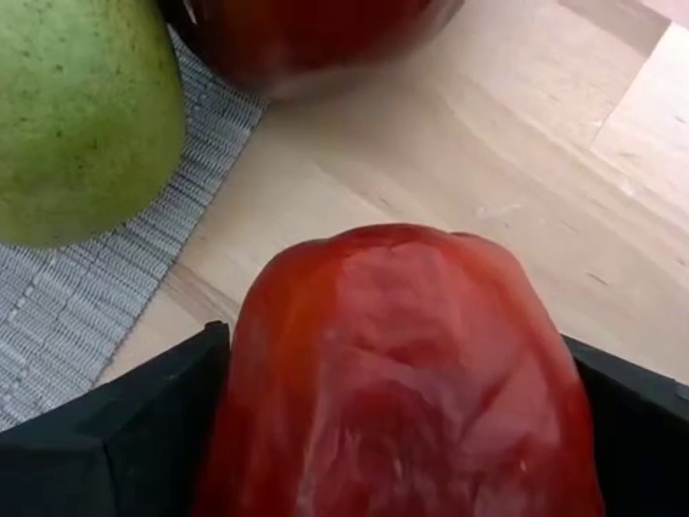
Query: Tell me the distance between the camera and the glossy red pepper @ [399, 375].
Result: 6.6 cm.
